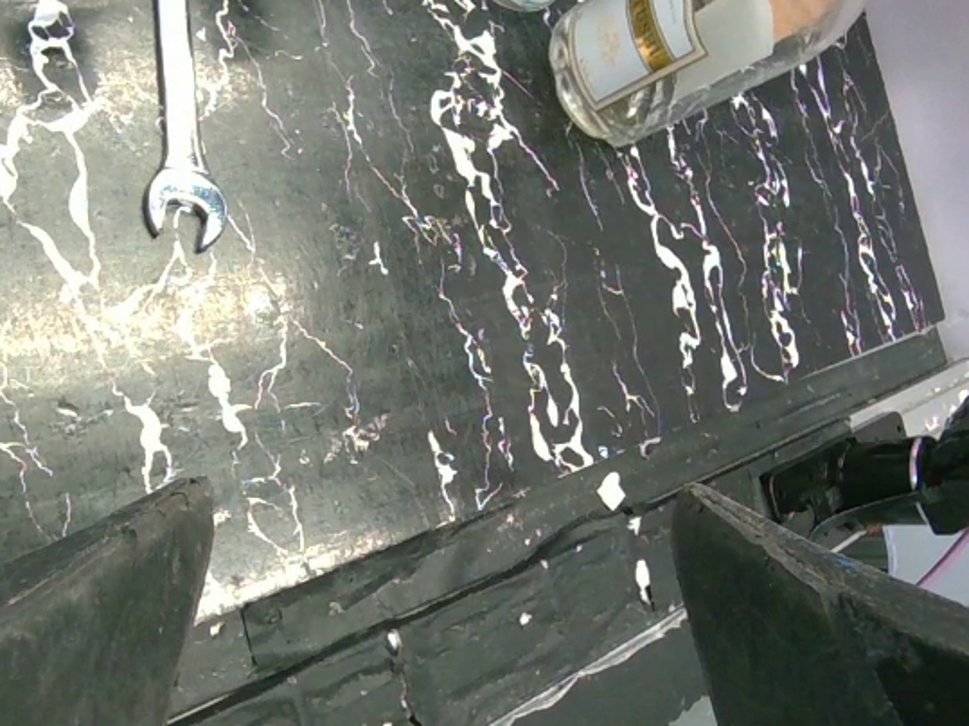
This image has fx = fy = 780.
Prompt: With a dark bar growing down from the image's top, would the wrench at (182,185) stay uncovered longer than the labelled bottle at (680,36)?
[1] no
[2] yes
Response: 2

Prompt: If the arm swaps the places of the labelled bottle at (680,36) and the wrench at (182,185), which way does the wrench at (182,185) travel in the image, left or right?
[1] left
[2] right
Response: 2

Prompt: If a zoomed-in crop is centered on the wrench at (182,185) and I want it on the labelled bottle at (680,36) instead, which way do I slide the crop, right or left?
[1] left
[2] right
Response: 2

